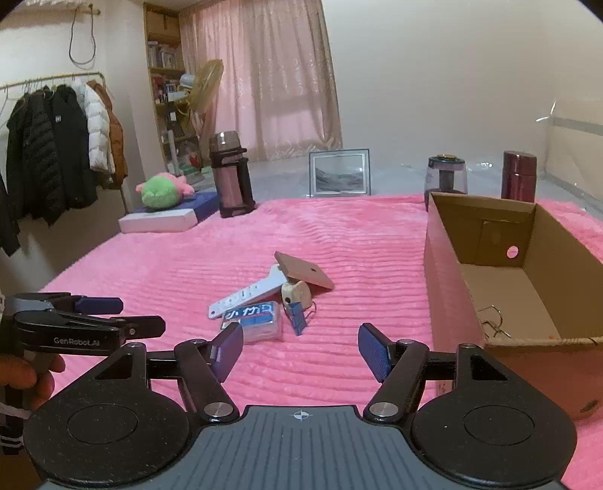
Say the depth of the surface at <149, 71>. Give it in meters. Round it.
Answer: Around 1.6 m.
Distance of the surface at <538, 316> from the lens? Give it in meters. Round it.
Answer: Around 0.3 m.
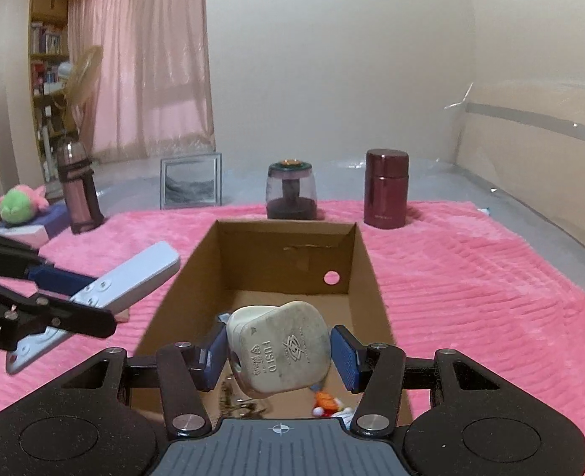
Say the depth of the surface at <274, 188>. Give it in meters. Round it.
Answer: Around 0.7 m.
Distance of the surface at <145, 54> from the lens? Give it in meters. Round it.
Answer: Around 1.8 m.
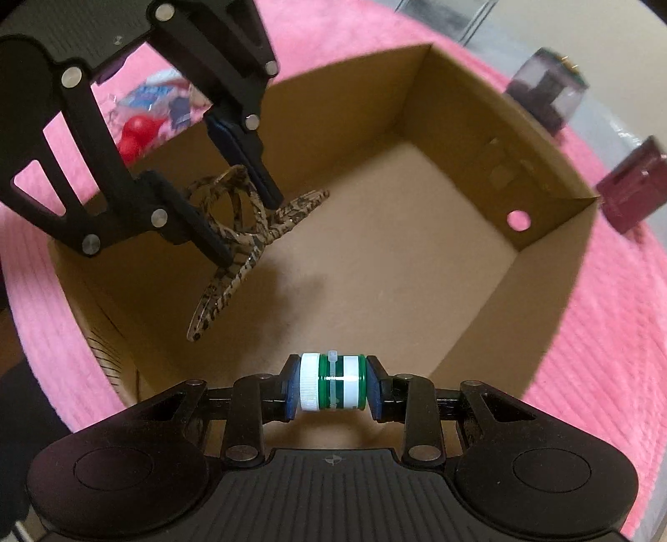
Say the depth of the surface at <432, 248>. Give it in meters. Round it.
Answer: Around 0.3 m.
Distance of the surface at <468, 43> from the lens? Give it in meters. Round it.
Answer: Around 0.5 m.
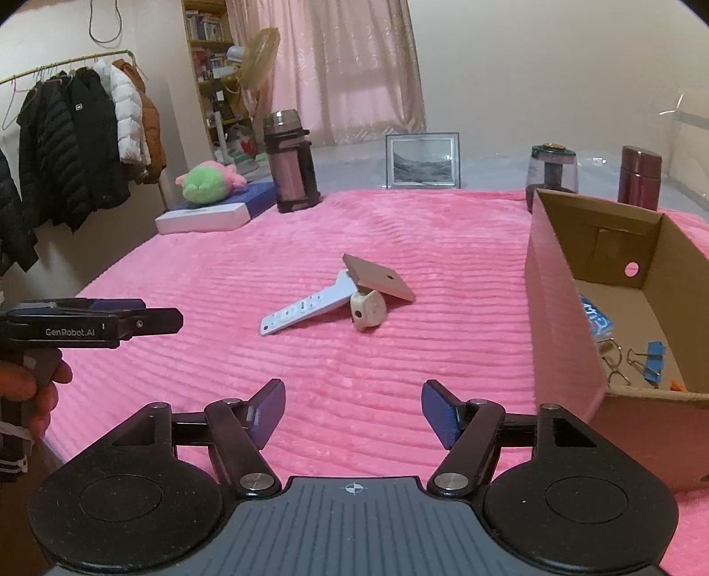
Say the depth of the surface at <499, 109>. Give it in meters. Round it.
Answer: Around 1.1 m.
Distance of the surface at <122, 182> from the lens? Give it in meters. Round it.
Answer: Around 1.0 m.
